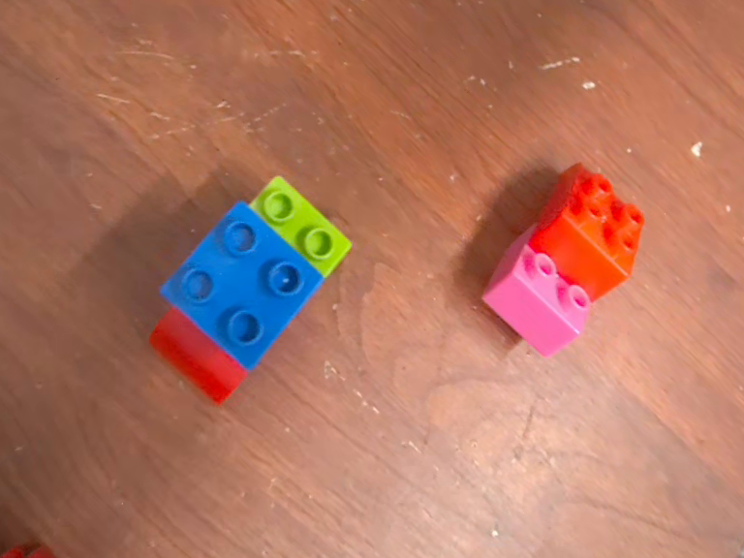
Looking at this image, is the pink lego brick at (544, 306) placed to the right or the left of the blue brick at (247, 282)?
right
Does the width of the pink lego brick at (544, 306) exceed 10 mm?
yes
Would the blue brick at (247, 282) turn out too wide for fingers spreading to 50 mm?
no
